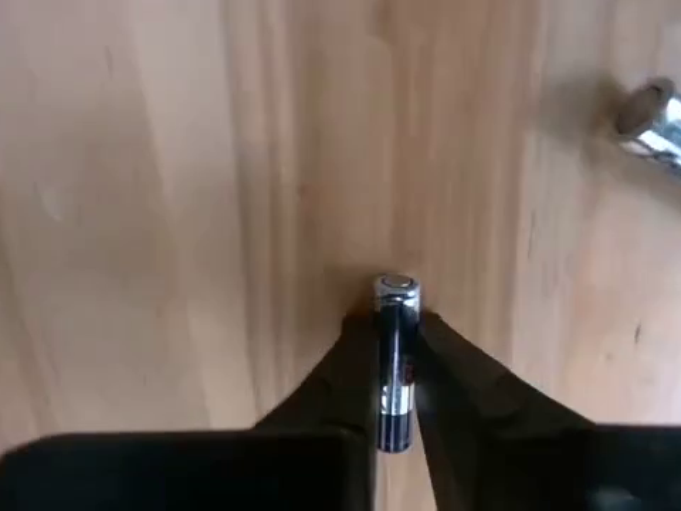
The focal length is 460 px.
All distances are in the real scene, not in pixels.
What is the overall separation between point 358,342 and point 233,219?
1.42 inches

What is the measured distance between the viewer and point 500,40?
8.5 cm

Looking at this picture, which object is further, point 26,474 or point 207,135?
point 207,135

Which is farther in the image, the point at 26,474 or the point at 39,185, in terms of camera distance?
the point at 39,185

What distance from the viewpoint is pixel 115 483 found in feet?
0.116

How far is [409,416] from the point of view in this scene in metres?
0.105

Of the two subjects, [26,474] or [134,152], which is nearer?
[26,474]

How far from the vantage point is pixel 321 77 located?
87 mm

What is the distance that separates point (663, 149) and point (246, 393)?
0.335 feet

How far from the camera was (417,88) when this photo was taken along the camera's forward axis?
88 mm

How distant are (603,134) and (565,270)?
0.098ft

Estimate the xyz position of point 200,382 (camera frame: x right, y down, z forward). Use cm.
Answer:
(-3.3, 3.0, 11.0)

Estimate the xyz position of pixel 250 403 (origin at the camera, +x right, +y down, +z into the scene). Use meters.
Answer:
(-0.022, 0.036, 0.112)

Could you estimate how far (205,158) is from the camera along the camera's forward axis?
0.092 m

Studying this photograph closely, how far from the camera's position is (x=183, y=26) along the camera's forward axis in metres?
0.084

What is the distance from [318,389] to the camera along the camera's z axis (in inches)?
2.70

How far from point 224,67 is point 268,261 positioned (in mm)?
39

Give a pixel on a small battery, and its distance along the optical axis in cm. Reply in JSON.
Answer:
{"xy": [395, 354], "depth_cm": 9.8}
